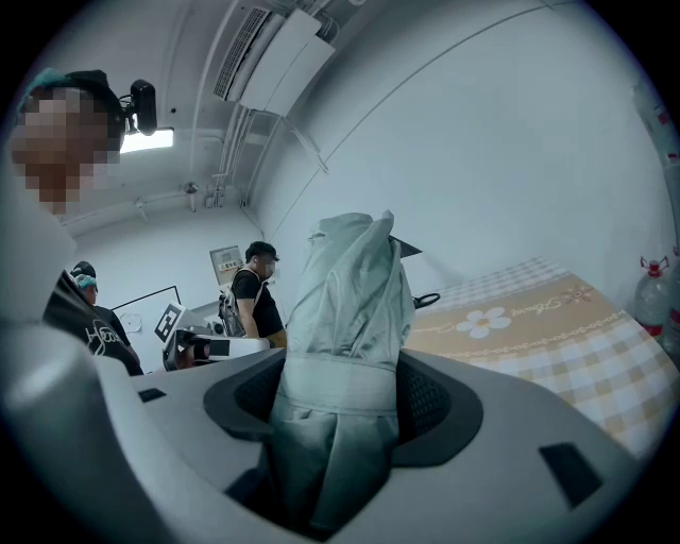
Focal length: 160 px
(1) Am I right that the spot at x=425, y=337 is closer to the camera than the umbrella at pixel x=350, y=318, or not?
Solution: Nope.
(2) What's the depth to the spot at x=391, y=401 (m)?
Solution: 0.074 m.
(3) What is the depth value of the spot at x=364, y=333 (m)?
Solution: 0.084 m.
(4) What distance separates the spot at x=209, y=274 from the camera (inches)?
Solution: 77.9 in.
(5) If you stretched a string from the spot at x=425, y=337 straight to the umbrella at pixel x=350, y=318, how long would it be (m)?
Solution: 0.571 m.
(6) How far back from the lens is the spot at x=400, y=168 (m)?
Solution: 0.915 m.
